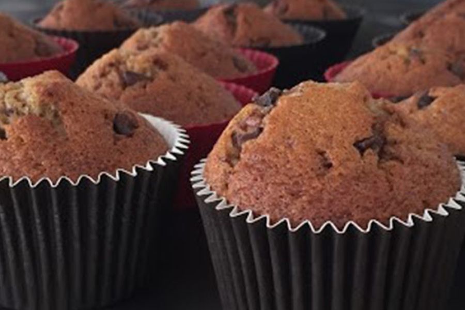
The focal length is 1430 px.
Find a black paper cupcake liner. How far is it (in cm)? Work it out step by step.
Position in the image: (95, 41)
Opposite edges: (36, 29), (162, 21)
Apparent size = √((162 - 36)² + (29 - 21)²) = 126 px
True size ≈ 6.0 cm
Depth = focal length · true size / apparent size = 1430 · 6.0 / 126 = 68.1 cm
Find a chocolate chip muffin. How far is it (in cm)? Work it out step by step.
Position in the image: (330, 158)
Opposite edges: (214, 150), (456, 168)
Apparent size = √((456 - 214)² + (168 - 150)²) = 243 px
True size ≈ 6.9 cm
Depth = focal length · true size / apparent size = 1430 · 6.9 / 243 = 40.6 cm
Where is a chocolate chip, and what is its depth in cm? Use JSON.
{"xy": [370, 143], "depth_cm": 40.7}
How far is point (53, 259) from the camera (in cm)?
43.4
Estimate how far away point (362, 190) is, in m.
0.399
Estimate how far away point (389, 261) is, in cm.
39.9
